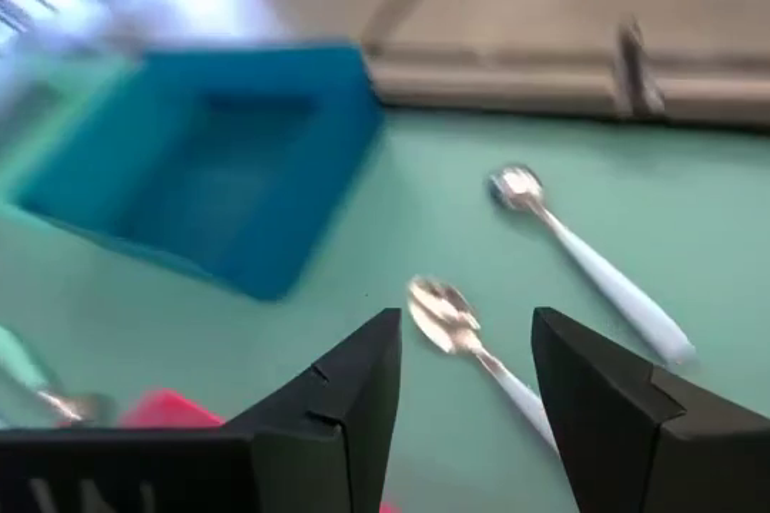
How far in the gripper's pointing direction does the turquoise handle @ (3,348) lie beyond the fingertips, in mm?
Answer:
151 mm
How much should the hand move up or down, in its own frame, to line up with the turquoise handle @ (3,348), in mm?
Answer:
down: 94 mm
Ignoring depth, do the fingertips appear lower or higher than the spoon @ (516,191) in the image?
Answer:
lower
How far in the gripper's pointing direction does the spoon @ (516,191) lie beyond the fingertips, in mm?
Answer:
151 mm
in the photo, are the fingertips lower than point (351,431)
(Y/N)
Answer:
N
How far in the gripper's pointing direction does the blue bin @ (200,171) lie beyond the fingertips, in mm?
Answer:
231 mm
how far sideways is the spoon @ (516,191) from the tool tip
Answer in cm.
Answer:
right: 3.4 cm
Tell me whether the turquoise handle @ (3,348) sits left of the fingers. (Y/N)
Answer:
Y
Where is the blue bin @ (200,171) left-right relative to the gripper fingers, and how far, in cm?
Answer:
left: 17.4 cm
